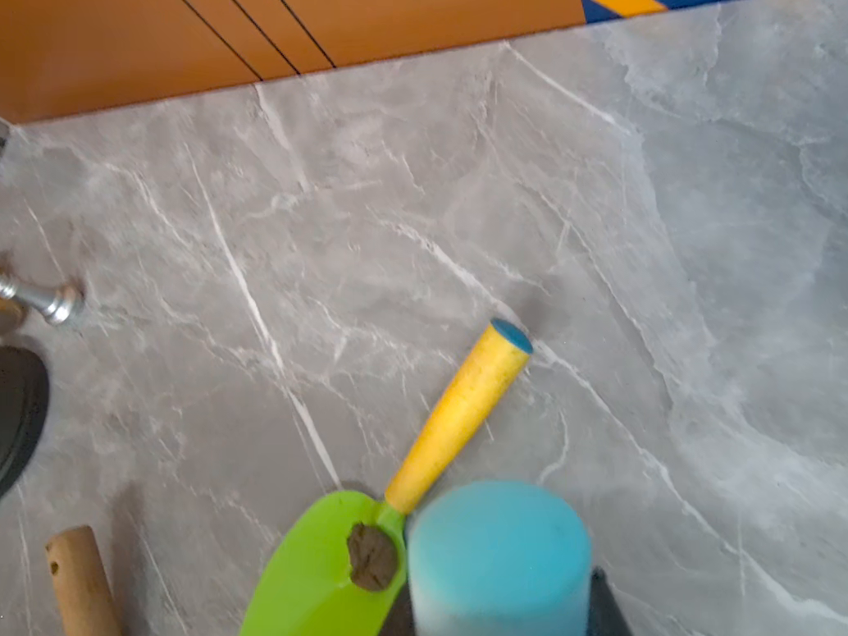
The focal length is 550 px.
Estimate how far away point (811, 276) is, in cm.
25.9
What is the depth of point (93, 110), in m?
0.53
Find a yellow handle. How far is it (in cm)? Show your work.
Pixel: (499, 356)
Endpoints: (392, 506), (518, 329)
Apparent size = sqrt((518 - 392)^2 + (506 - 329)^2) = 217 px
Physical size: about 10.3 cm
Depth = focal length * physical size / apparent size = 550 * 10.3 / 217 = 26.1 cm
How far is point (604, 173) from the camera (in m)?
0.31
